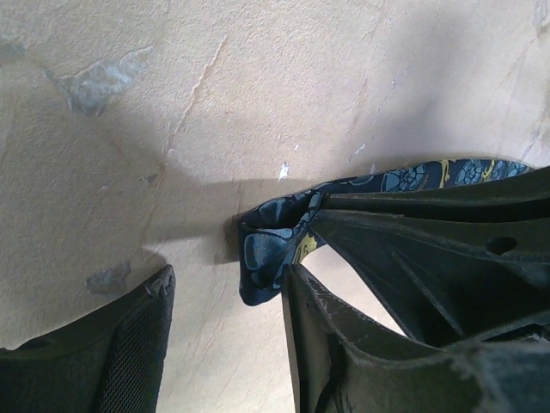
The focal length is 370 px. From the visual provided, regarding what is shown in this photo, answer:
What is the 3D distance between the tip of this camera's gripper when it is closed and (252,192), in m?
0.04

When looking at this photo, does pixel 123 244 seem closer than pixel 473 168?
Yes

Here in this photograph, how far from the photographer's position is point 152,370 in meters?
0.10

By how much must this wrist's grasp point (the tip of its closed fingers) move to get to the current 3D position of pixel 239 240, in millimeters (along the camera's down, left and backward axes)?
(-12, -1, -7)

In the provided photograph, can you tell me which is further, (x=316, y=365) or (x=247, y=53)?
(x=247, y=53)

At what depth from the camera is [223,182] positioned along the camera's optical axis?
14.7 centimetres

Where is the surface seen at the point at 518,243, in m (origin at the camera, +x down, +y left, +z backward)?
(0.012, -0.077, -0.121)

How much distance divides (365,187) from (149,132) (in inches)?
5.01

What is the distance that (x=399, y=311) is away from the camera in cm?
17.0

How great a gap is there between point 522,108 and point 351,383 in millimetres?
361

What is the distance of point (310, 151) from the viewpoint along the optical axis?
0.17 meters

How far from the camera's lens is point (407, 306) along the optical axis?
169 millimetres

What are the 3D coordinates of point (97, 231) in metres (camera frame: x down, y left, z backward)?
(0.008, 0.060, -0.120)

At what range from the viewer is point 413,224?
0.15 metres

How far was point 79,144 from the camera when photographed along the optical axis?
0.10 m

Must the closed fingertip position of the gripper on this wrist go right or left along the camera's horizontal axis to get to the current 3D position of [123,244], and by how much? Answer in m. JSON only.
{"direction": "left", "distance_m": 0.038}

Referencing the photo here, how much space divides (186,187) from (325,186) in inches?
3.06

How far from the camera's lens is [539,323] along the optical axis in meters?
0.12

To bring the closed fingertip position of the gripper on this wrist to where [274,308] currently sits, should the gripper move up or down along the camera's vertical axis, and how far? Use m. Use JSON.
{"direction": "down", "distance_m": 0.032}

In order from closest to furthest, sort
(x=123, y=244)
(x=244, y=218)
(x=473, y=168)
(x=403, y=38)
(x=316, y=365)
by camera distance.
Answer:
(x=316, y=365) → (x=123, y=244) → (x=244, y=218) → (x=403, y=38) → (x=473, y=168)

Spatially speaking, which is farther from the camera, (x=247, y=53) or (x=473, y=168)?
(x=473, y=168)

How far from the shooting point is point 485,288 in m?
0.14

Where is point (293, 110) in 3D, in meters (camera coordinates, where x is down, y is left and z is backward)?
(-0.040, -0.007, -0.155)

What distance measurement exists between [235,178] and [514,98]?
0.28 meters

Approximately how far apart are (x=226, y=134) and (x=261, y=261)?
5.2cm

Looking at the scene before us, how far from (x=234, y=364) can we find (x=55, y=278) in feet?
0.41

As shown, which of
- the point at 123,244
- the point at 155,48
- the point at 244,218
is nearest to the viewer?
the point at 155,48
